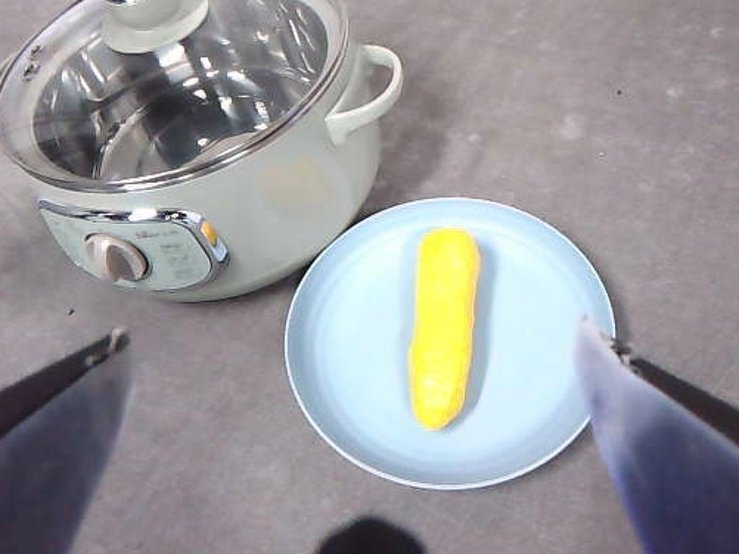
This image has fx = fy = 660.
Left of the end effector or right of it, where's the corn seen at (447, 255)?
right

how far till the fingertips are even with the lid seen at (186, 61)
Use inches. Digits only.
16.4

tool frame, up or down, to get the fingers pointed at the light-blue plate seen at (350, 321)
down

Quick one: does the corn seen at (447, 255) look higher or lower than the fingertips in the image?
higher

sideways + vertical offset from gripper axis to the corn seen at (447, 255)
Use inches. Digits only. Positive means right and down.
2.2, 3.9

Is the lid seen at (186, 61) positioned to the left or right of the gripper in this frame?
left

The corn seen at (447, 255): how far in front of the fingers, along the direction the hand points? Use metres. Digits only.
0.263

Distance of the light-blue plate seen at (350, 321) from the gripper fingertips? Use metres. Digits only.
0.309

